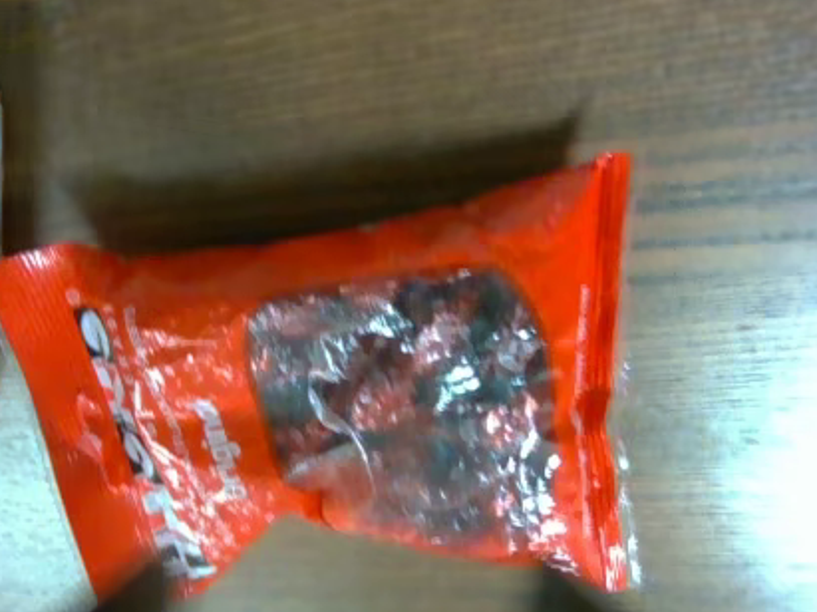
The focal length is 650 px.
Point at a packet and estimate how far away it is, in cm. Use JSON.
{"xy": [348, 378], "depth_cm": 14.4}
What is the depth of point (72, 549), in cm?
24.6
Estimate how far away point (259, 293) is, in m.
0.145
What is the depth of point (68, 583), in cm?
25.6
